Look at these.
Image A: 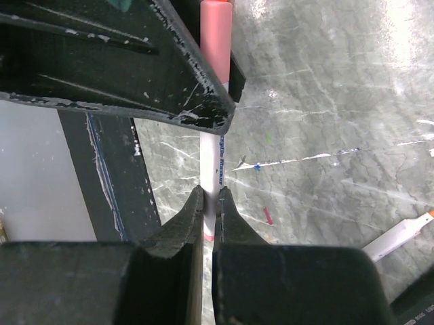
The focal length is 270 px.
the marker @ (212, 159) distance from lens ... 5.0 in
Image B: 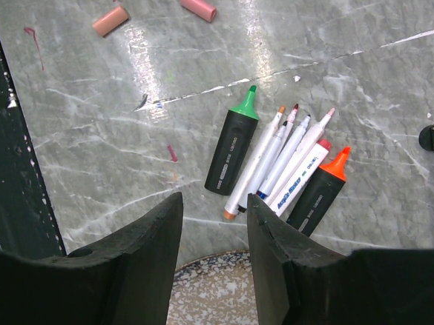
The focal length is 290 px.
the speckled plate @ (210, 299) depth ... 10.8 in
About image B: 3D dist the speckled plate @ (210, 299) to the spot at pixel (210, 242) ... 2.1 in
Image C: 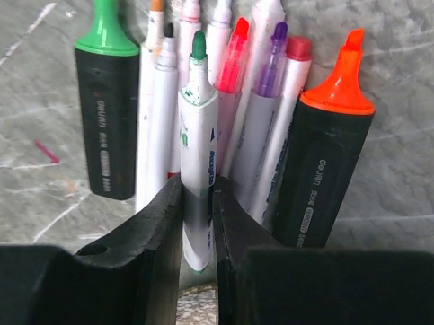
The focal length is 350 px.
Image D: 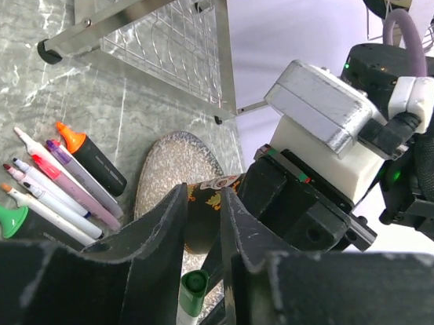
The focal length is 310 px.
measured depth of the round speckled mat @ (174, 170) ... 17.6 in
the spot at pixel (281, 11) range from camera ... 29.5 in
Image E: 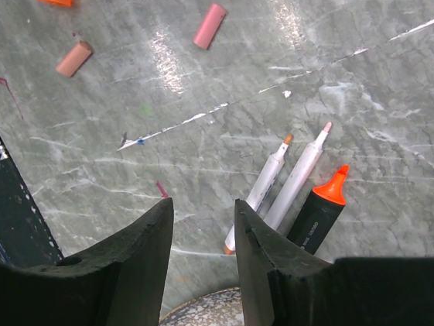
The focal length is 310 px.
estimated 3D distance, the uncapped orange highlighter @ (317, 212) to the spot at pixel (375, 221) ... 2.0 in
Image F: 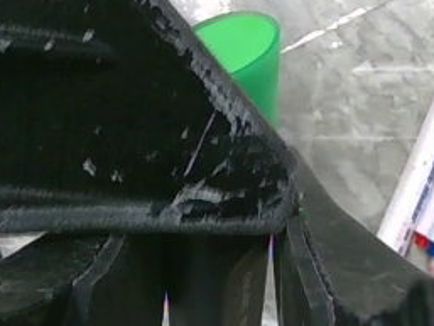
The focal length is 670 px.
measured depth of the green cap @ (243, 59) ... 4.2 in
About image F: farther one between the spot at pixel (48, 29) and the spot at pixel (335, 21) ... the spot at pixel (335, 21)
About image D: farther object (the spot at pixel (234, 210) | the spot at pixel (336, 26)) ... the spot at pixel (336, 26)
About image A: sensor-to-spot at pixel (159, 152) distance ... 11.1 in
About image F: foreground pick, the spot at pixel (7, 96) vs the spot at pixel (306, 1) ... the spot at pixel (7, 96)
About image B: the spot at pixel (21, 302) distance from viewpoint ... 1.6 in
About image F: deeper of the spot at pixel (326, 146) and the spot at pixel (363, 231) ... the spot at pixel (326, 146)
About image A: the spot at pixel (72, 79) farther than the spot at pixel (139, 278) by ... 2.0 in
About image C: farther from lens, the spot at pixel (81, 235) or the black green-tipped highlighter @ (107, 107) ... the spot at pixel (81, 235)
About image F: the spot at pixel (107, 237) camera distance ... 3.8 in
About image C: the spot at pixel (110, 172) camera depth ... 6.5 in
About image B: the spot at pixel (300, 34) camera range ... 9.9 in
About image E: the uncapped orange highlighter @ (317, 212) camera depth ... 9.1 in
